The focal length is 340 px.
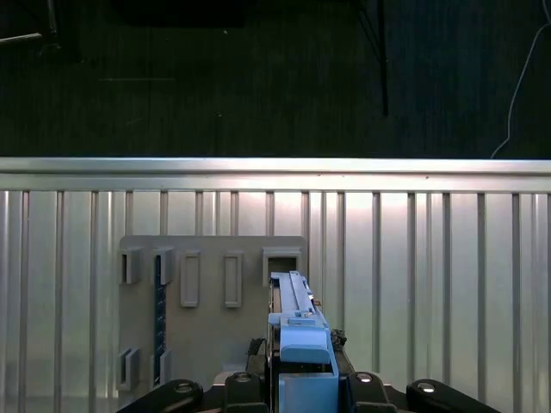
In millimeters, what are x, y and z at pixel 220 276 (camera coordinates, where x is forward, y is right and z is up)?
(368, -58, -70)

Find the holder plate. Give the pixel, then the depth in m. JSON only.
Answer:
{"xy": [214, 284], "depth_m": 0.368}

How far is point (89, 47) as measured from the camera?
3.884 ft

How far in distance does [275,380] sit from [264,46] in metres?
1.236

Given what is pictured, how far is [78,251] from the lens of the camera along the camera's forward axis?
0.380 meters

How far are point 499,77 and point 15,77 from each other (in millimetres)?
1714

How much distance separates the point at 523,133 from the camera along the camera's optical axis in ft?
3.940

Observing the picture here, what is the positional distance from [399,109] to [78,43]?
114.9cm

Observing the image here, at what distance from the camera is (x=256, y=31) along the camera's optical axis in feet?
3.897

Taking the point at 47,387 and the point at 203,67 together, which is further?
the point at 203,67

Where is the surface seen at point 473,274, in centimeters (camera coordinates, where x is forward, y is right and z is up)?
(38.2, 22.4, -7.1)

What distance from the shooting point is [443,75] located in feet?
3.920

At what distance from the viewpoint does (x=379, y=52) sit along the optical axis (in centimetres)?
109.9

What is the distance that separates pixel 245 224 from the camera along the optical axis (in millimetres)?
381

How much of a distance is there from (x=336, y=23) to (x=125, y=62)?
0.751 metres

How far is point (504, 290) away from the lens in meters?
0.382

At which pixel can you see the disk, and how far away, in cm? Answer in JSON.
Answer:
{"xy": [297, 318], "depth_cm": 15.5}

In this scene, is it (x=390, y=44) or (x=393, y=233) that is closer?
(x=393, y=233)
